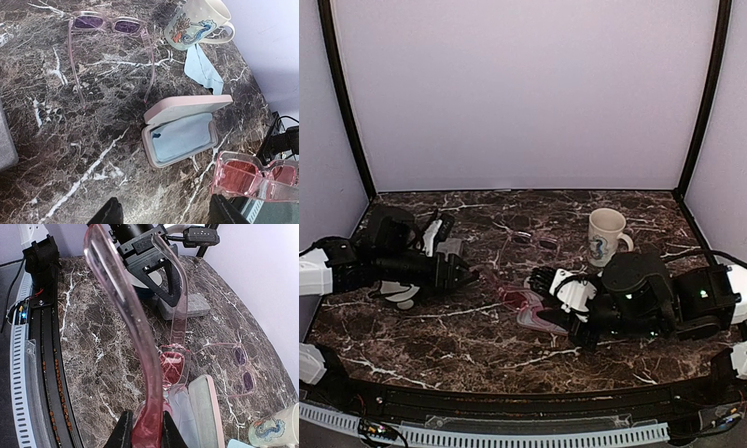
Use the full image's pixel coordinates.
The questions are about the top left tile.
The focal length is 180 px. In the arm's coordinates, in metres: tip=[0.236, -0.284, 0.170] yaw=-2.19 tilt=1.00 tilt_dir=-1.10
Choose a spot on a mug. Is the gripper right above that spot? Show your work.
Mug: at (200, 18)
Where the gripper would land: (97, 192)
Gap right in the image ≈ 0.120 m
Gap up in the image ≈ 0.302 m
Image right, in the arm's axes = (cos(yaw), sin(yaw)) = (cos(-2.19), sin(-2.19)) = (-0.580, -0.814)
Image up, in the arm's axes = (-sin(yaw), cos(yaw)) = (0.814, -0.580)
Move = gap right * image right + gap up * image up = 0.120 * (-0.580, -0.814) + 0.302 * (0.814, -0.580) = (0.176, -0.273) m
Goal = tip + move = (0.236, -0.284) + (0.176, -0.273) = (0.412, -0.557) m
Length of the move = sqrt(0.176^2 + (-0.273)^2) = 0.325 m
Lined up (within 0.02 m)? 0.325 >= 0.02, so no
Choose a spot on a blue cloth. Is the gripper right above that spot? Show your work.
Blue cloth: at (203, 70)
Where the gripper would land: (97, 192)
Gap right in the image ≈ 0.225 m
Gap up in the image ≈ 0.279 m
Image right, in the arm's axes = (cos(yaw), sin(yaw)) = (cos(-2.19), sin(-2.19)) = (-0.580, -0.814)
Image up, in the arm's axes = (-sin(yaw), cos(yaw)) = (0.814, -0.580)
Move = gap right * image right + gap up * image up = 0.225 * (-0.580, -0.814) + 0.279 * (0.814, -0.580) = (0.097, -0.345) m
Goal = tip + move = (0.236, -0.284) + (0.097, -0.345) = (0.333, -0.629) m
Length of the move = sqrt(0.097^2 + (-0.345)^2) = 0.358 m
Lined up (within 0.02 m)? 0.358 >= 0.02, so no
